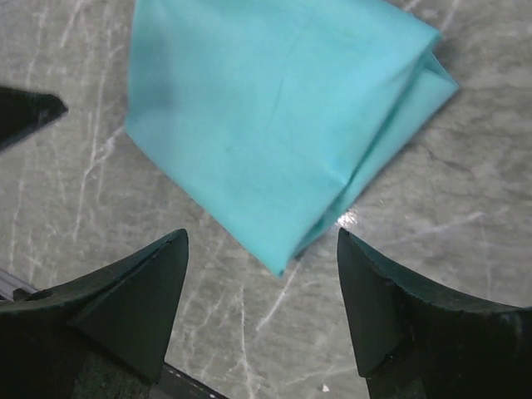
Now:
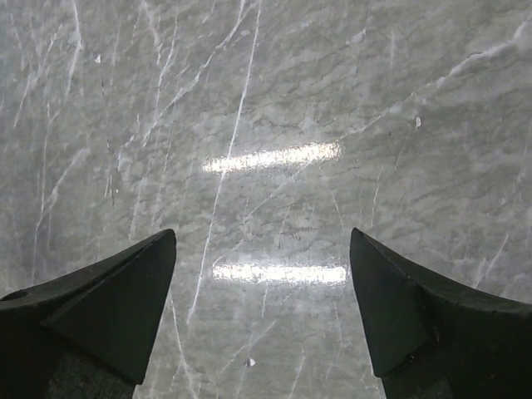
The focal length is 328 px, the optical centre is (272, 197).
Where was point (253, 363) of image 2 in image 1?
[326, 390]
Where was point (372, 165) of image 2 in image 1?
out of view
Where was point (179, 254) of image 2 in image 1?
[262, 262]
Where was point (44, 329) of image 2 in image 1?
on the gripper
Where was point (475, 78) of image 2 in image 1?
out of view
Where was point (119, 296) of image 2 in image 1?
on the gripper
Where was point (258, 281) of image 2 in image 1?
hidden
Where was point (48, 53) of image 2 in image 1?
out of view
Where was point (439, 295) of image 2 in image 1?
on the gripper
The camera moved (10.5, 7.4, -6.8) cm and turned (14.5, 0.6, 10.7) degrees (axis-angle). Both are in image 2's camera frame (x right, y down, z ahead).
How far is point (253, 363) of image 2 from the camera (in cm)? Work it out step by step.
Match in image 1: (326, 390)
Lens distortion: small
Corrected for the turn = (326, 390) rotated by (-14.5, -0.6, -10.7) degrees = (384, 506)
Shift in y = 506 − 363 = 143 px
Pixels from centre = 506 − 197 = 309 px
Depth = (focal length × move down − pixels from centre × move ahead) / shift = (328 × 7.4 − 309 × (-6.8)) / 143 = (2427.2 − (-2101.2)) / 143 = 4528.4 / 143 = 31.7 cm
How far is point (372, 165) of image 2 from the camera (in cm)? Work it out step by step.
Match in image 1: out of view, so can't triangulate
Depth ≈ 25.9 cm
